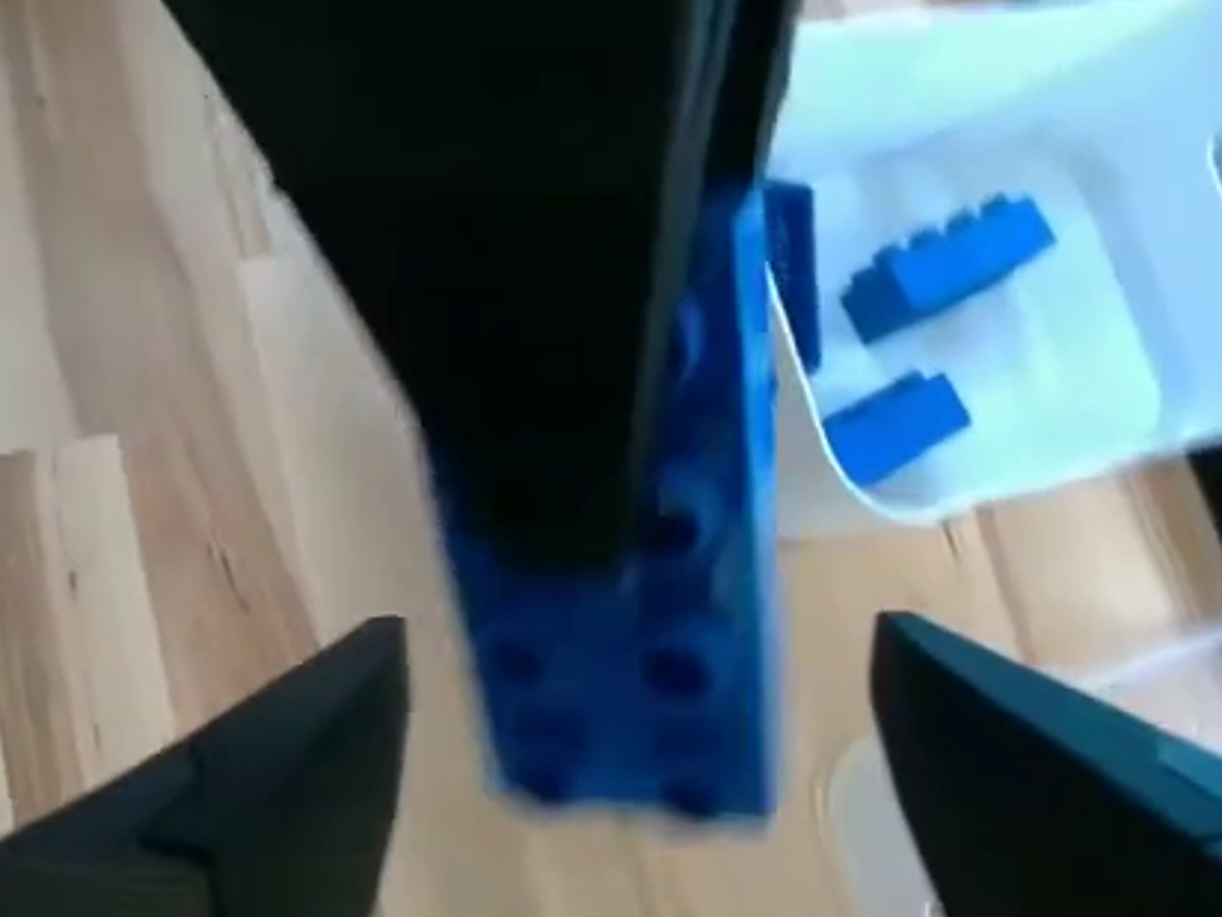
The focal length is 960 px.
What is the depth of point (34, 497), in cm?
27.6
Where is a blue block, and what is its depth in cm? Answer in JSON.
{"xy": [965, 253], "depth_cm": 32.8}
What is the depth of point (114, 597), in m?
0.28
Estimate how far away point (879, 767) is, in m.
0.32
